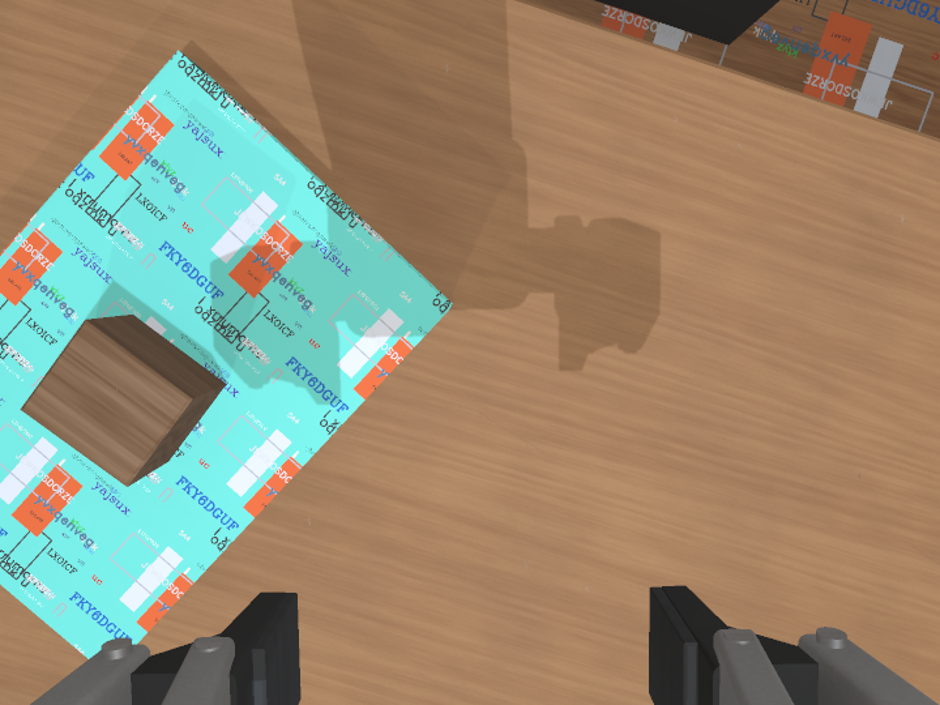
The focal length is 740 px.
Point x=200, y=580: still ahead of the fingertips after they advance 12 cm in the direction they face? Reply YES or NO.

YES.

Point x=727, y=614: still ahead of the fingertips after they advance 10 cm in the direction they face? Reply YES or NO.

YES.

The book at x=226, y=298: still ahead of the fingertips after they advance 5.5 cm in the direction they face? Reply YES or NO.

YES.

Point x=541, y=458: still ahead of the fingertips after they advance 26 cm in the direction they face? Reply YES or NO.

NO.

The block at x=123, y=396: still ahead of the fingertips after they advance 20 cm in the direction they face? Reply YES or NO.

NO.

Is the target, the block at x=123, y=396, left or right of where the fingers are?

Left, judging by the image.

